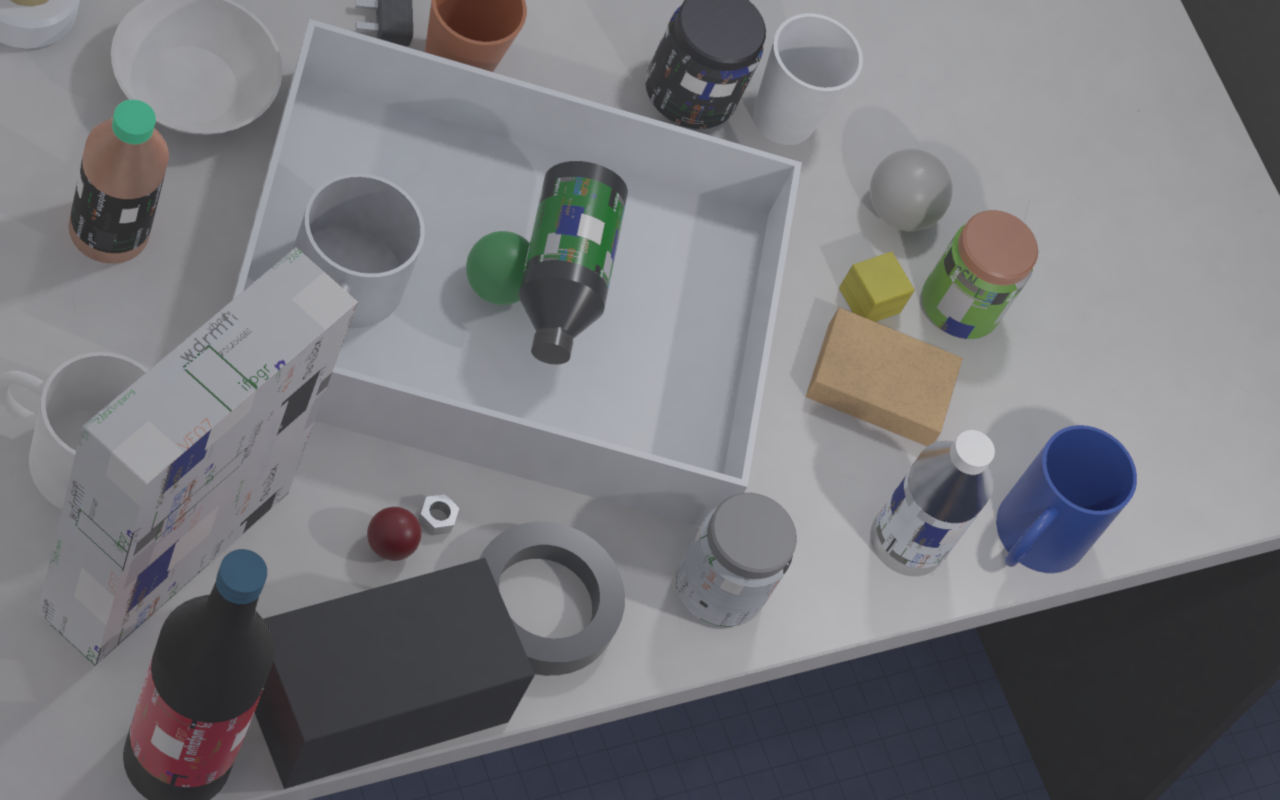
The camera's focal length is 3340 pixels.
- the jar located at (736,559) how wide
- about 0.07 meters
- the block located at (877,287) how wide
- about 0.05 meters
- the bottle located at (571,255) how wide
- about 0.06 meters
